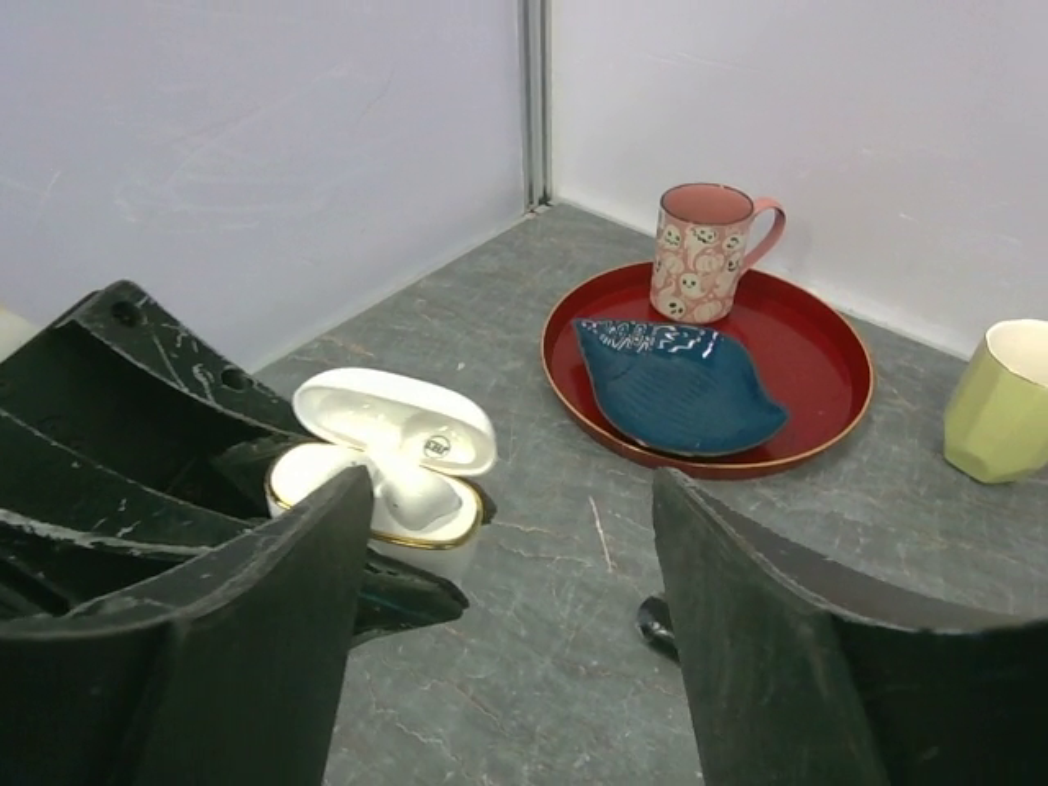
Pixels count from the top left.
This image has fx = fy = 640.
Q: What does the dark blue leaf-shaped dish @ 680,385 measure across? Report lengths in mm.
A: approx. 150 mm
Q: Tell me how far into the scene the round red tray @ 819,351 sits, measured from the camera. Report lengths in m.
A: approx. 0.628 m
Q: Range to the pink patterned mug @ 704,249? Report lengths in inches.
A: approx. 23.3 in
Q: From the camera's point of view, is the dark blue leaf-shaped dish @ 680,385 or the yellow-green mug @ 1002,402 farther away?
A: the dark blue leaf-shaped dish
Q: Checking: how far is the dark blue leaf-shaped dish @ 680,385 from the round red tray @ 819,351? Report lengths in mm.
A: approx. 166 mm
